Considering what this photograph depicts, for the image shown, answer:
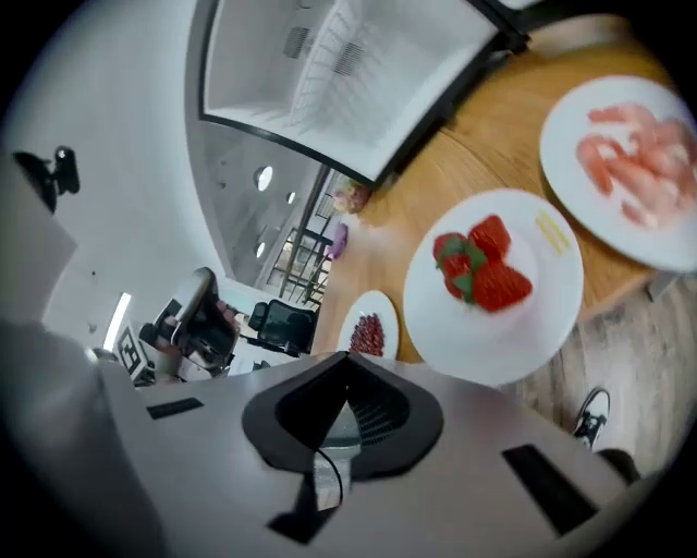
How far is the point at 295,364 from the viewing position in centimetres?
8.5

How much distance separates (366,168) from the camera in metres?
0.33

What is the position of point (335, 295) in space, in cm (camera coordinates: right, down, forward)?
(-3.6, 5.9, 46.5)

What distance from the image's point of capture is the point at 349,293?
0.38 metres

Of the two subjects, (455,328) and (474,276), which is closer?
(474,276)

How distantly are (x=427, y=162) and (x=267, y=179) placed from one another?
3672 mm

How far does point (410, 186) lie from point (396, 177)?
99 mm

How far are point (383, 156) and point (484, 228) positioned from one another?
0.968 feet

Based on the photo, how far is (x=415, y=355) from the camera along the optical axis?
0.502 ft

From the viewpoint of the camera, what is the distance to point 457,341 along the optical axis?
0.11 meters

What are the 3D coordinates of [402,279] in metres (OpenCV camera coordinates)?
(0.073, 0.006, 0.218)

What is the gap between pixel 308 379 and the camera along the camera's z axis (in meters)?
0.07

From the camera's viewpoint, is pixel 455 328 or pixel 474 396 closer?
pixel 474 396

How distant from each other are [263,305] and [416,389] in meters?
2.14

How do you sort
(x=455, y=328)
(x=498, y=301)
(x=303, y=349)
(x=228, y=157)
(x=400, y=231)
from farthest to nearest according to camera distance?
1. (x=228, y=157)
2. (x=303, y=349)
3. (x=400, y=231)
4. (x=455, y=328)
5. (x=498, y=301)

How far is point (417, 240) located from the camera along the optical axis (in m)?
0.21

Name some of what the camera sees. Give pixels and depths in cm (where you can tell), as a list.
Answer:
- shrimp plate (633, 164)
- strawberry plate (493, 287): 8.6 cm
- berry plate (368, 331): 23.1 cm

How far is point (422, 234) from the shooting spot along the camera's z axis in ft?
0.69
